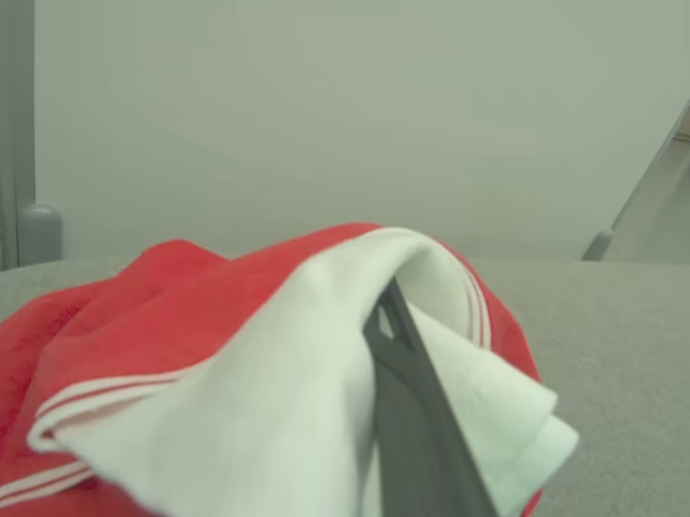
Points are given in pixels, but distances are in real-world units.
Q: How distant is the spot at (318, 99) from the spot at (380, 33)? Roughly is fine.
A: 10cm
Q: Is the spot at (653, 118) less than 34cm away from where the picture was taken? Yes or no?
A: no
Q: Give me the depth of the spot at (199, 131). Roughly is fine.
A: 55cm
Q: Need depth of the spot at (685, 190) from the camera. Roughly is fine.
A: 249cm
